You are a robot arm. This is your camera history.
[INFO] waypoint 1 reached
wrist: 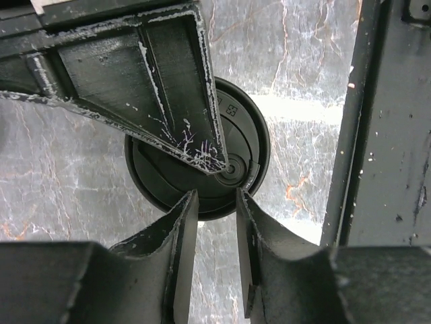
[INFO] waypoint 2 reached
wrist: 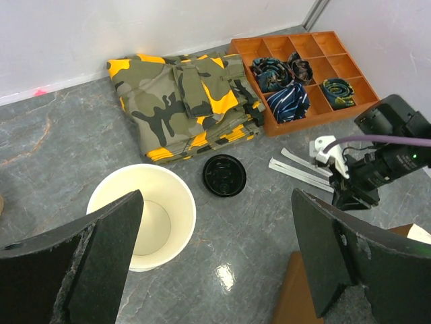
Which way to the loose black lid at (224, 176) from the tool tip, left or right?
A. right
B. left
A
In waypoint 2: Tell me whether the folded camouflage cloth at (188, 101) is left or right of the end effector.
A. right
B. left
B
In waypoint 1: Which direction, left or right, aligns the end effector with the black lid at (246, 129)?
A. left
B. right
B
